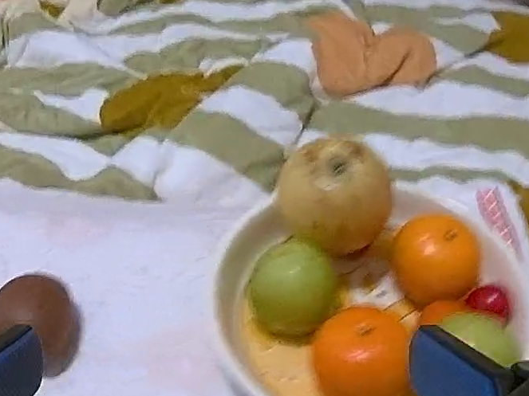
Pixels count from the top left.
Question: Switching this landscape shot to portrait by rotating it 90 degrees to the left, is the brown kiwi at [37, 310] below or above the yellow pear at [333, 195]?
Answer: Below.

Question: Which side of the yellow pear at [333, 195], left or right from the camera's view, is farther from the brown kiwi at [37, 310] for a hand to reach in?
Answer: Right.

Question: Measuring in pixels up from the bottom edge of the photo, is the brown kiwi at [37, 310] at a lesser height than the yellow pear at [333, 195]?
Answer: Yes.

